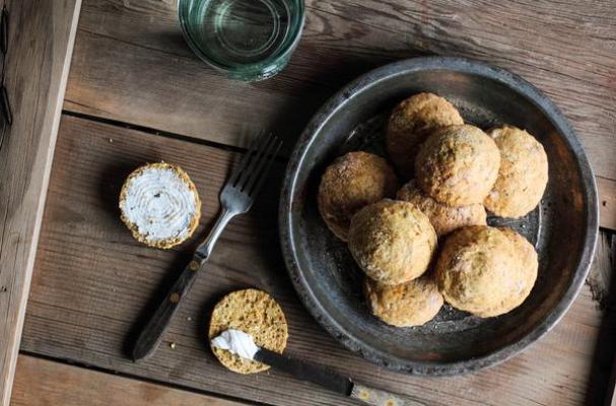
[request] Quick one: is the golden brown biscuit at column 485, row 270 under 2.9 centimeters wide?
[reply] no
